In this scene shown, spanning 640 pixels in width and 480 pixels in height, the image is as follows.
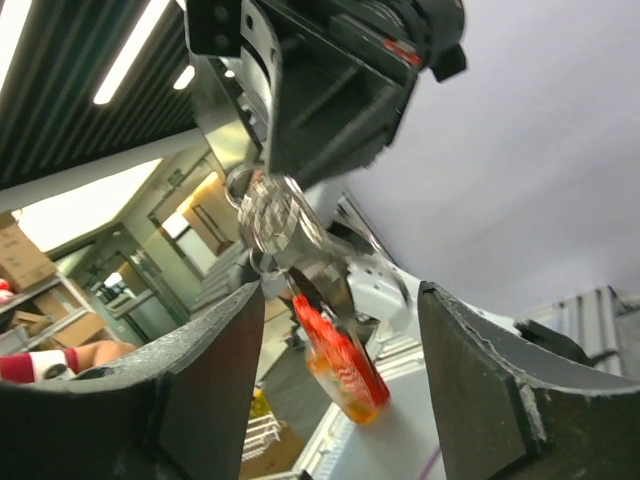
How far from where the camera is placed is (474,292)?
2.494ft

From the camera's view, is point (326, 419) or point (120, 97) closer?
point (326, 419)

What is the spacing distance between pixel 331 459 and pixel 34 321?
307.8 centimetres

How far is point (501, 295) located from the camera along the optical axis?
737 mm

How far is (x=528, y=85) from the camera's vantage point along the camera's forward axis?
0.578 meters

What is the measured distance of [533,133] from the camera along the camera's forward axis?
0.602m

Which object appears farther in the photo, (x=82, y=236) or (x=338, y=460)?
(x=82, y=236)

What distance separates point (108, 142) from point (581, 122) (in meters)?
4.288

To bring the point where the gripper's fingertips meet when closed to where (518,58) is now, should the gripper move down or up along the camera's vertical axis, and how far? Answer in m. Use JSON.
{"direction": "up", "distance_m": 0.264}

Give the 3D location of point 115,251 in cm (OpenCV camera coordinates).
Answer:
(-216.1, 12.2, 470.5)

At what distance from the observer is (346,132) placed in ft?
0.645

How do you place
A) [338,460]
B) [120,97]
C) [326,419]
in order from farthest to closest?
1. [120,97]
2. [326,419]
3. [338,460]

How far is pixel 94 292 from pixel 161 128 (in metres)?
1.803

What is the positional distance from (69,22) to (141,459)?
3188mm

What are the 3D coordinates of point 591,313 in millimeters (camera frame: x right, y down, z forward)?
(403, 109, 614)

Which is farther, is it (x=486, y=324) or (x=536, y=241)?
(x=536, y=241)

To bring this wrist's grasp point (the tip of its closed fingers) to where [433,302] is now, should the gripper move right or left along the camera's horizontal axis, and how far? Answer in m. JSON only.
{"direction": "right", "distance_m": 0.026}

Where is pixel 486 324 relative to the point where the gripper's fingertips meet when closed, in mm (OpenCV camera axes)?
(33, 3, -48)

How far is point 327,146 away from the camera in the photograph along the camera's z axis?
0.195m

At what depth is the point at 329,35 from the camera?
8.71 inches

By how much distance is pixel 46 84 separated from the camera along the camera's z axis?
2.930 metres

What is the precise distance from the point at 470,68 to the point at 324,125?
49.3 cm

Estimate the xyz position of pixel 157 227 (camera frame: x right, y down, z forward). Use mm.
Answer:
(-1732, -134, 4735)

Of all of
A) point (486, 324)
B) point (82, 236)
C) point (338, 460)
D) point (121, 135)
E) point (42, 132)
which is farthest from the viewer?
point (82, 236)

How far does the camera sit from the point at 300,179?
0.186m

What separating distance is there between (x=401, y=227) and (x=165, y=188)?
4286 mm

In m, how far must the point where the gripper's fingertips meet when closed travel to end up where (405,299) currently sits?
0.329
